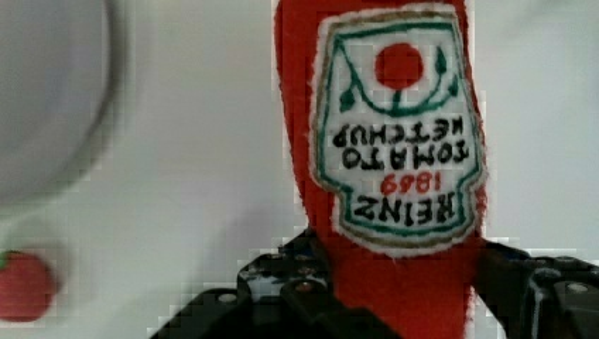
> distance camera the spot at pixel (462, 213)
13.7 centimeters
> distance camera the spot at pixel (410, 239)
13.5 centimeters
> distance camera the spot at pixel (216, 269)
27.5 centimeters
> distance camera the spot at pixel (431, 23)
12.8 centimeters
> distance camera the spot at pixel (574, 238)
27.5 centimeters
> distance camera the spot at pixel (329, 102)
13.1 centimeters
